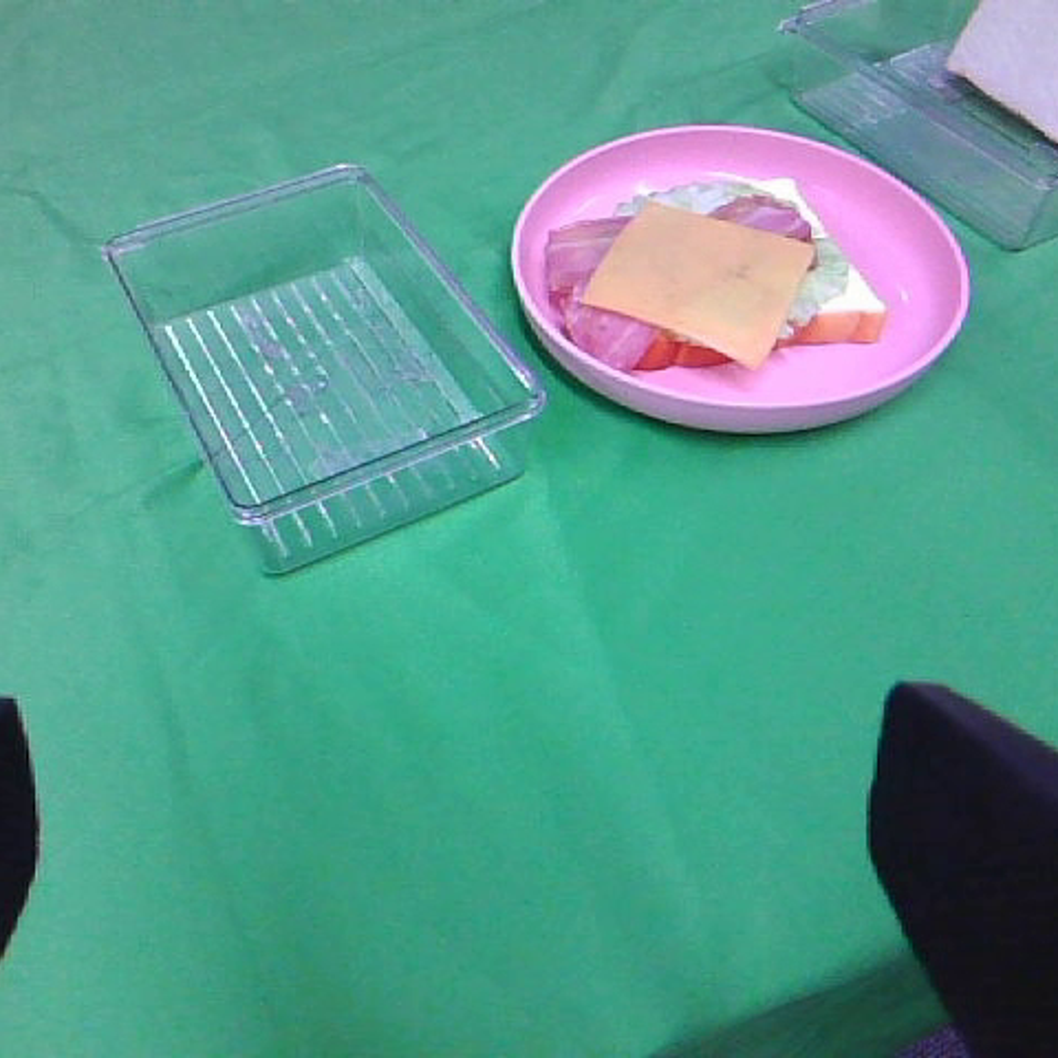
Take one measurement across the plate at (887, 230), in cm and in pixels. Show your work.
True size: about 20.9 cm
Opposite edges: (514, 278), (968, 278)
Size in the image = 968 - 514 = 454 px
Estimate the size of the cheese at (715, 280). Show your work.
True size: about 8.6 cm
Opposite edges: (615, 242), (788, 308)
Size in the image = sqrt((788 - 615)^2 + (308 - 242)^2) = 185 px
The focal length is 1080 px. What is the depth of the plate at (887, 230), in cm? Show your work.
Depth = focal length * true size / size in the image = 1080 * 20.9 / 454 = 49.7 cm
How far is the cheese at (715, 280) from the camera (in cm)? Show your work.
Depth = focal length * true size / size in the image = 1080 * 8.6 / 185 = 50.2 cm
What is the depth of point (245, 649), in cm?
41.8
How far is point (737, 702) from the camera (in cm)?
39.8
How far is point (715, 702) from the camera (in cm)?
39.8
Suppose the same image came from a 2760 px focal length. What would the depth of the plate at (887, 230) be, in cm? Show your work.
Depth = focal length * true size / size in the image = 2760 * 20.9 / 454 = 127.1 cm
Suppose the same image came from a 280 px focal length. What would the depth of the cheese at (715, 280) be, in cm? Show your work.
Depth = focal length * true size / size in the image = 280 * 8.6 / 185 = 13.0 cm
